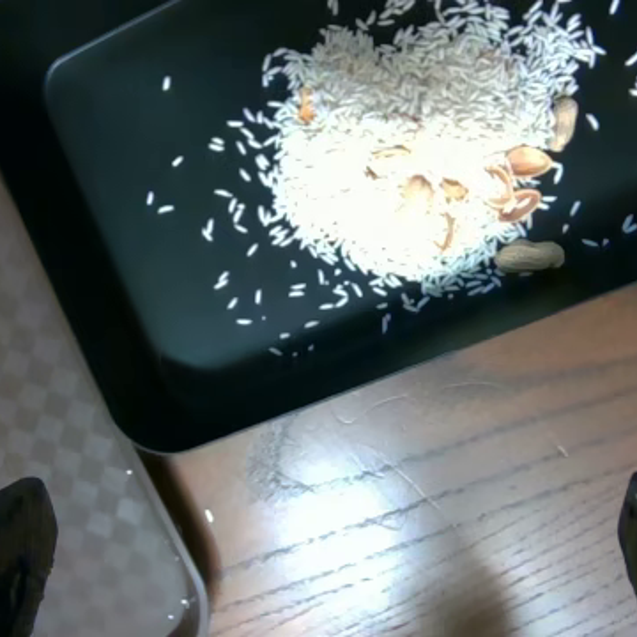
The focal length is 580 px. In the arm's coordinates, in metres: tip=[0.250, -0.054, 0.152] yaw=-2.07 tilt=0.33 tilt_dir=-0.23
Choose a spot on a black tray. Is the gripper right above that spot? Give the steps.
Black tray: at (191, 377)
Where the gripper would land: (359, 362)
Gap right in the picture ≈ -0.079 m
Gap up in the picture ≈ -0.012 m
Picture right, in the arm's axes = (cos(yaw), sin(yaw)) = (cos(-2.07), sin(-2.07)) = (-0.479, -0.878)
Picture up, in the arm's axes = (-sin(yaw), cos(yaw)) = (0.878, -0.479)
Move = gap right * picture right + gap up * picture up = -0.079 * (-0.479, -0.878) + (-0.012) * (0.878, -0.479) = (0.027, 0.075) m
Target = tip + move = (0.250, -0.054) + (0.027, 0.075) = (0.277, 0.021) m
Length of the move = sqrt(0.027^2 + 0.075^2) = 0.080 m
Lined up (within 0.02 m)? 0.080 >= 0.02, so no
